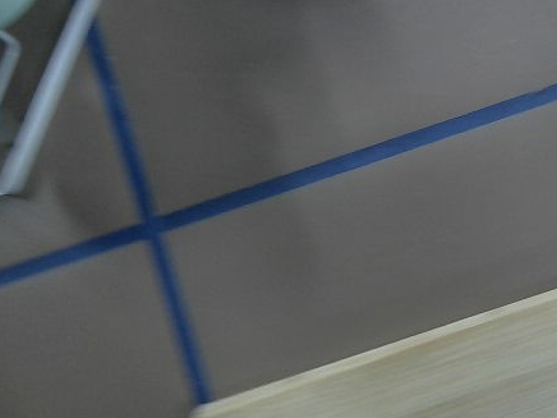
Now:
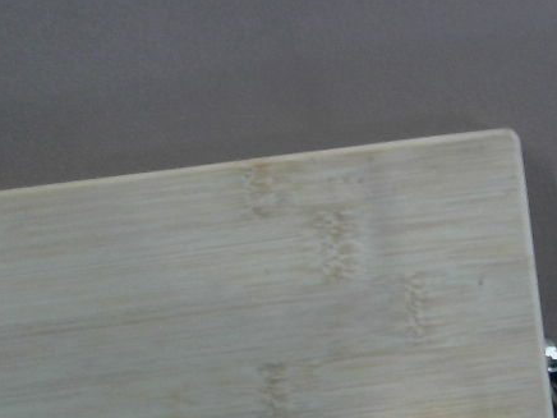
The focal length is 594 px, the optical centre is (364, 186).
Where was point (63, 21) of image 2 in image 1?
[516, 212]
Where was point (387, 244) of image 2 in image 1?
out of view
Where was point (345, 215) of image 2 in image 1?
out of view
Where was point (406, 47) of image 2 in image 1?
out of view
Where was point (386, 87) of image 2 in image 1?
out of view
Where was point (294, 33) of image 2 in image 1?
out of view
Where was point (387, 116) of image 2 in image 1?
out of view
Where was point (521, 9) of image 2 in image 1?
out of view
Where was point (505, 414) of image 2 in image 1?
out of view
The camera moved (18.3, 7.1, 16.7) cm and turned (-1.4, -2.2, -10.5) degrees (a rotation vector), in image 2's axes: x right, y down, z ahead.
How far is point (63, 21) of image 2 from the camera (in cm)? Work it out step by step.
Match in image 1: (516, 212)
Lens distortion: small
With the camera's turn undone = (516, 212) rotated by (1.4, 2.2, 10.5) degrees = (534, 227)
Disparity in x = 534 - 63 = 471 px
Pixels from centre = 534 - 364 = 170 px
Depth = (focal length × move right - pixels from centre × move ahead) / disparity = (594 × 18.3 - 170 × 16.7) / 471 = (10870.2 - 2839) / 471 = 8031.2 / 471 = 17.1 cm
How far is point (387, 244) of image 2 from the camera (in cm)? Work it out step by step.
Match in image 1: out of view, so can't triangulate
Depth ≈ 15.1 cm
